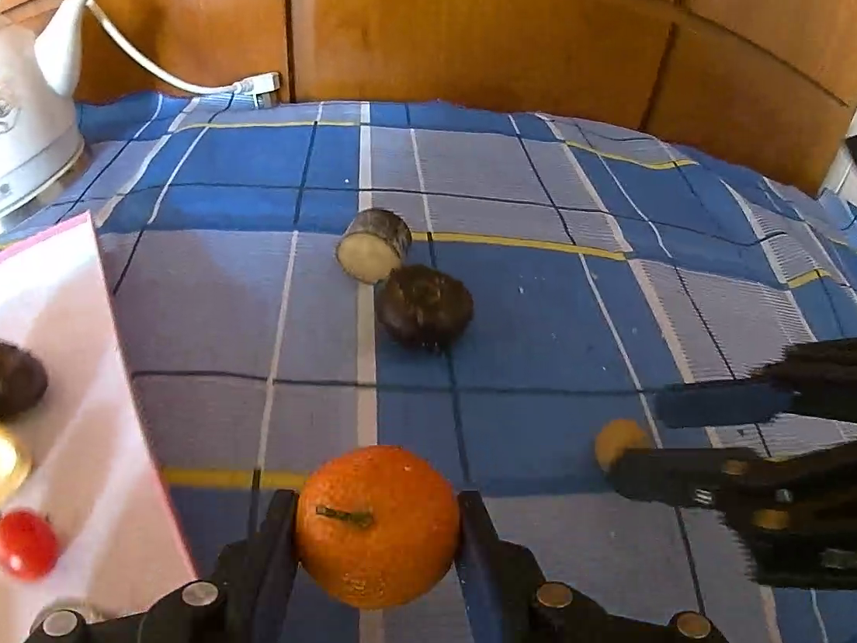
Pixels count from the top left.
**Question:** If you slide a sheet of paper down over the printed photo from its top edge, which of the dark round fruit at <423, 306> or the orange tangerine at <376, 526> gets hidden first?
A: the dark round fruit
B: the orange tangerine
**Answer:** A: the dark round fruit

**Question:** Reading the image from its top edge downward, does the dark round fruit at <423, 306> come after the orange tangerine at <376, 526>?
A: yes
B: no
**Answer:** B: no

